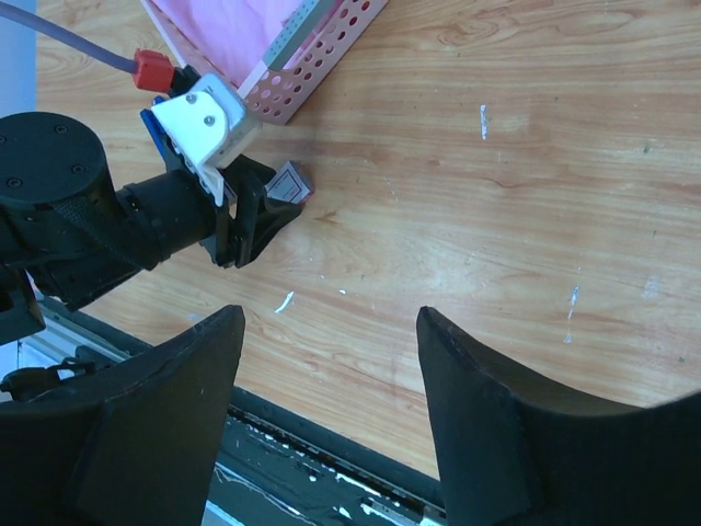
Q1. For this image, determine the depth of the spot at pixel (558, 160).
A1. 29.8 cm

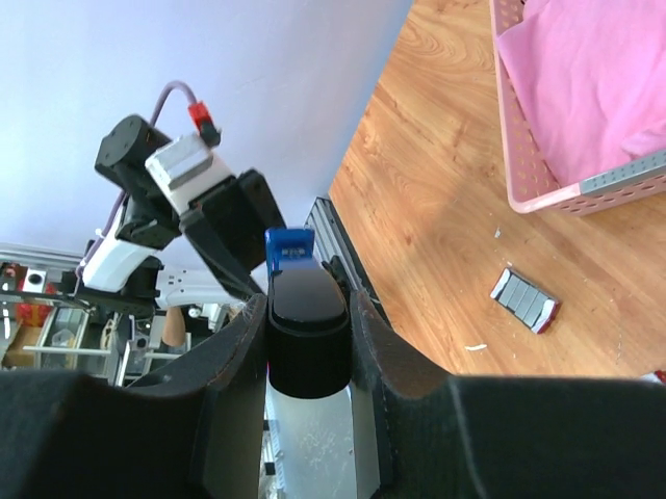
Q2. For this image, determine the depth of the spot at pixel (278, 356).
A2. 12.1 cm

